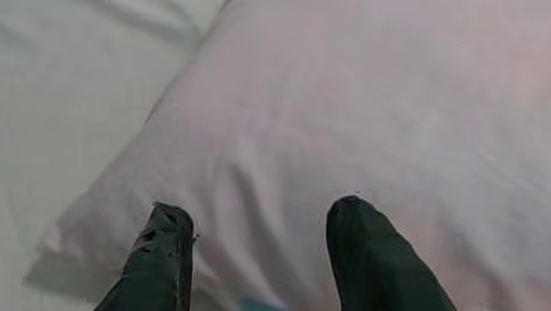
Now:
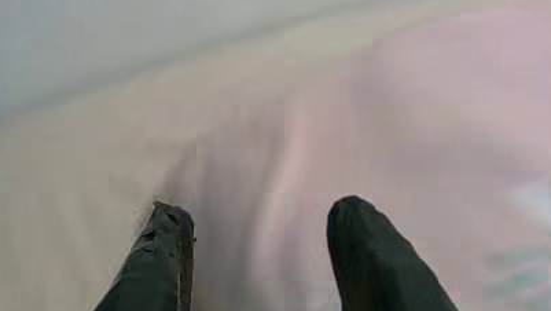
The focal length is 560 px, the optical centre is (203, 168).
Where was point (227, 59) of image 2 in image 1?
out of view
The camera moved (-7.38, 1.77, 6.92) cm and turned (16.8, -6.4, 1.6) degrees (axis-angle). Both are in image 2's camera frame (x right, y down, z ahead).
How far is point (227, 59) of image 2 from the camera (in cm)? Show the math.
Match in image 1: out of view, so can't triangulate
Depth by eye ~ 83.2 cm
